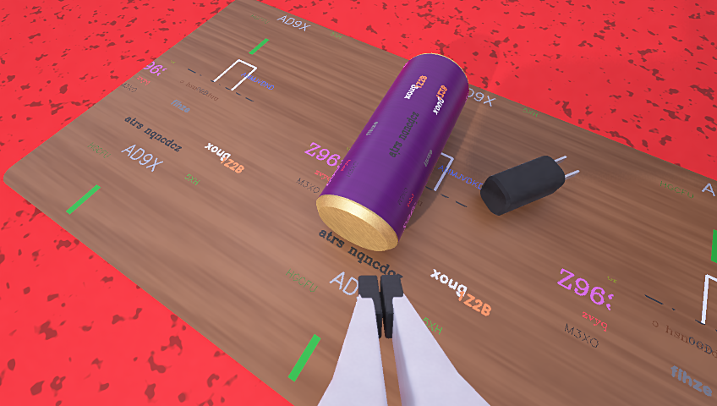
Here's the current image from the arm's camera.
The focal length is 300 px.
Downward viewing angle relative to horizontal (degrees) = 63°
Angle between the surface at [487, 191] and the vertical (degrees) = 0°
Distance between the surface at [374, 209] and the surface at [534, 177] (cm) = 11.1cm
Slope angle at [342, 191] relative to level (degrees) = 21°
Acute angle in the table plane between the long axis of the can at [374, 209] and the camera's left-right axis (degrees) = 63°
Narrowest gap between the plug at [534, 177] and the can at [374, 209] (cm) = 3.4cm
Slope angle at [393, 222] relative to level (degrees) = 52°
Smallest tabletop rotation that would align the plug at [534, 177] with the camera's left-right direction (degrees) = 23°
